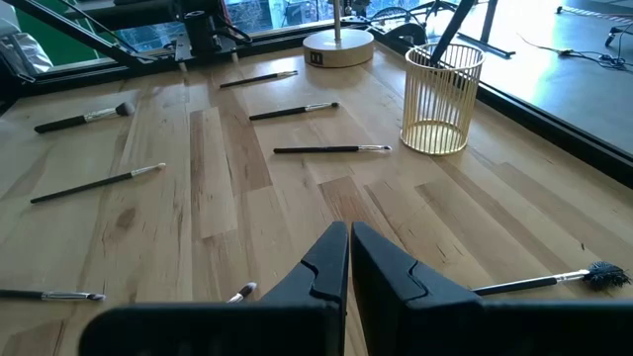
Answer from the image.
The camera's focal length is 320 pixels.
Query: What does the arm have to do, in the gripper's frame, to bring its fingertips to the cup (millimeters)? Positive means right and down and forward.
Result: [+118, -18, +253]
